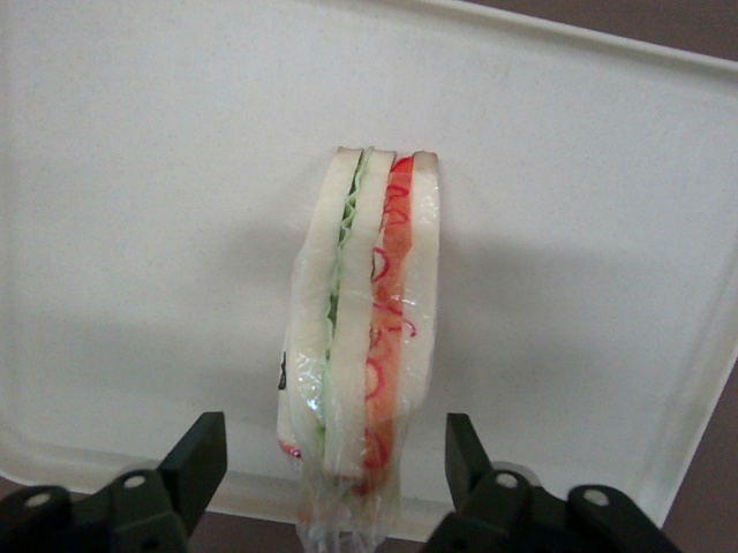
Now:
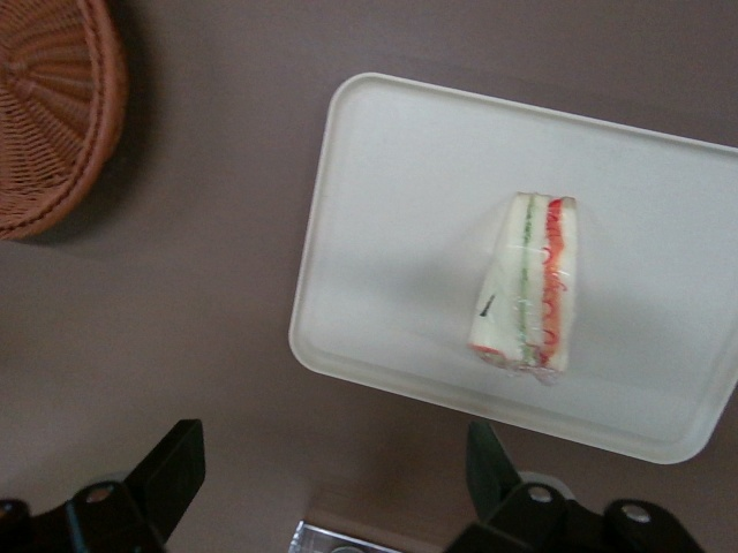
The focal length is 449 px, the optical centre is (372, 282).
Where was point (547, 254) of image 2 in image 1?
[380, 261]
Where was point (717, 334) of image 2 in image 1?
[670, 366]
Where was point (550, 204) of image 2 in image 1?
[394, 166]
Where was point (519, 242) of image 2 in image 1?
[331, 242]
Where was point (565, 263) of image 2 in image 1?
[412, 277]
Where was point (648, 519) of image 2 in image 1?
on the gripper
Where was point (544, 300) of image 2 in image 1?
[370, 359]
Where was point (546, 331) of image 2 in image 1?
[366, 429]
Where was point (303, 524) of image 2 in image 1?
out of view
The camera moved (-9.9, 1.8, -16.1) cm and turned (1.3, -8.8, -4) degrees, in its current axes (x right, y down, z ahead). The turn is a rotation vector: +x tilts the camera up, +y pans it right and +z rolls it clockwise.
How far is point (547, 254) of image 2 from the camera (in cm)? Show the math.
Same point in image 1: (380, 261)
Lens distortion: small
Without the rotation = (380, 261) rotated by (-1.3, 8.8, 4) degrees = (451, 274)
Disparity in x = 451 − 547 = -96 px
Pixels from centre = 451 − 372 = 79 px
Depth = (focal length × move right − pixels from centre × move ahead) ÷ disparity = (449 × (-9.9) − 79 × (-16.1)) ÷ (-96) = (-4445.1 − (-1271.9)) ÷ (-96) = -3173.2 ÷ (-96) = 33.1 cm
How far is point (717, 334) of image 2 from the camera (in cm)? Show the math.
Same point in image 1: (670, 366)
Lens distortion: small
Without the rotation = (670, 366) rotated by (-1.3, 8.8, 4) degrees = (775, 414)
Disparity in y = 414 − 334 = 80 px
Pixels from centre = 414 − 282 = 132 px
Depth = (focal length × move down − pixels from centre × move ahead) ÷ disparity = (449 × 1.8 − 132 × (-16.1)) ÷ 80 = (808.2 − (-2125.2)) ÷ 80 = 2933.4 ÷ 80 = 36.7 cm
